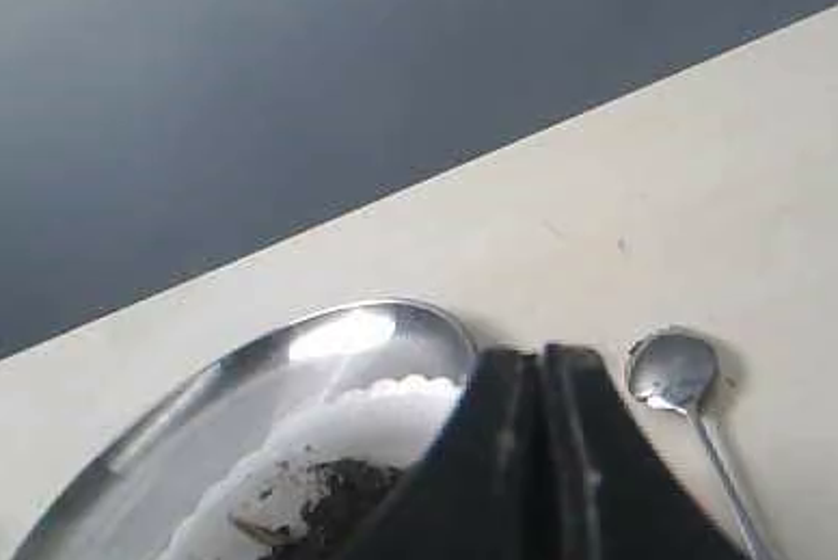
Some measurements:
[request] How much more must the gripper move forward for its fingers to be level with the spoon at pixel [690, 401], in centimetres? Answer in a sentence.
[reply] Looking down the gripper's axis, the fingertips are behind the spoon at pixel [690, 401] by 25.8cm.
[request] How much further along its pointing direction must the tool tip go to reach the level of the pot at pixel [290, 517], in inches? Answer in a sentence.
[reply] The remaining forward travel before the fingers are even with the pot at pixel [290, 517] is 8.1in.
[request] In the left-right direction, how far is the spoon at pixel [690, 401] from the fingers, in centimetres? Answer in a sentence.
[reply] Relative to the jaws, the side-to-side position of the spoon at pixel [690, 401] is 6.1cm to the right.
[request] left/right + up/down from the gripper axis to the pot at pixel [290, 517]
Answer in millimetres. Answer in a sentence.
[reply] To center the pot at pixel [290, 517] on the tool axis, the gripper moves 87mm to the left and 183mm down.
